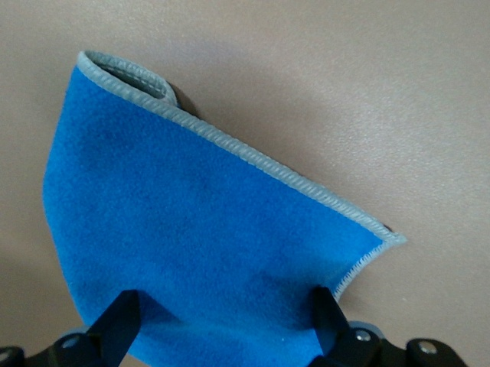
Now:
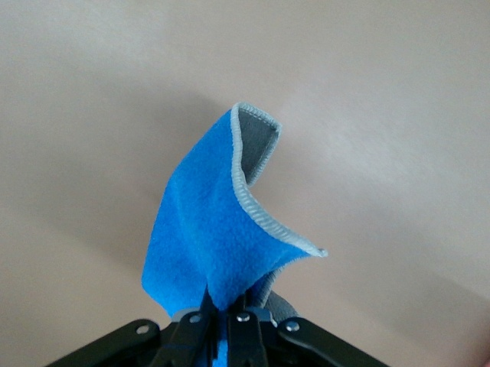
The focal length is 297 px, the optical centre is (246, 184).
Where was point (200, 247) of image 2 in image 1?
moved
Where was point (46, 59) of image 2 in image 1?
out of view
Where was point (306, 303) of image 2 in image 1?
out of view
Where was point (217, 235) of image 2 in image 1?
moved
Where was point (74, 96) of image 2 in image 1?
out of view
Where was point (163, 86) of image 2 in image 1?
out of view
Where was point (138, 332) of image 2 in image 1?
on the gripper
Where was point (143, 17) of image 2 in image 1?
out of view
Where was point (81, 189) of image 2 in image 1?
out of view
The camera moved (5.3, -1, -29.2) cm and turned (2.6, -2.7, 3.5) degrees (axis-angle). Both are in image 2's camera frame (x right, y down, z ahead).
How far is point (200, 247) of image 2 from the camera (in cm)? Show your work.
Same point in image 1: it moved, so can't triangulate
Depth by eye: about 15.6 cm
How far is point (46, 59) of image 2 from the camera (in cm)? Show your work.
Same point in image 1: out of view, so can't triangulate
Depth by eye: about 44.8 cm
